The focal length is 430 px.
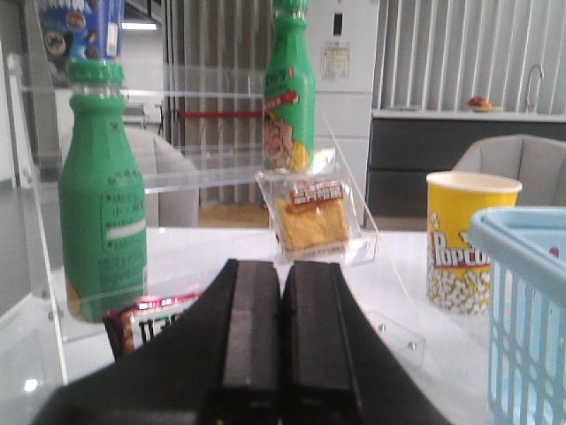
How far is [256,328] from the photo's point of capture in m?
0.085

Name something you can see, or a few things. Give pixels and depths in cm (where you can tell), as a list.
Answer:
- clear shelf (176, 176)
- green bottle (290, 88): 50.3 cm

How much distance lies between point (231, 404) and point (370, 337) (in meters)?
0.030

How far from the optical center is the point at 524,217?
0.407 meters

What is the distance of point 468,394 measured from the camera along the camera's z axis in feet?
1.447

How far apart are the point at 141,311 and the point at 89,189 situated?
100mm

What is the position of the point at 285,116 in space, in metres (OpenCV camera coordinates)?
(0.002, -0.090, 0.510)

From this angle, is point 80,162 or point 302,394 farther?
point 80,162

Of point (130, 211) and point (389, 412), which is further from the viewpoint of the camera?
point (130, 211)

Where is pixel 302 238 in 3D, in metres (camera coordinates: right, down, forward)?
(0.021, 0.051, 0.483)

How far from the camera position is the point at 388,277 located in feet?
2.367

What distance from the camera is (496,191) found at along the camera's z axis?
1.802ft

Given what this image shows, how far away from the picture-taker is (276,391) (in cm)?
7.1

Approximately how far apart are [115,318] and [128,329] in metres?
0.013

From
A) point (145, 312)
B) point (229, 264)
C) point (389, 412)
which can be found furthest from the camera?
point (145, 312)

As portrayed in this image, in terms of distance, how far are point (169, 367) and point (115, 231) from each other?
295 millimetres

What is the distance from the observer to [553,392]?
0.995ft

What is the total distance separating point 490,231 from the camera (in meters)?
0.345
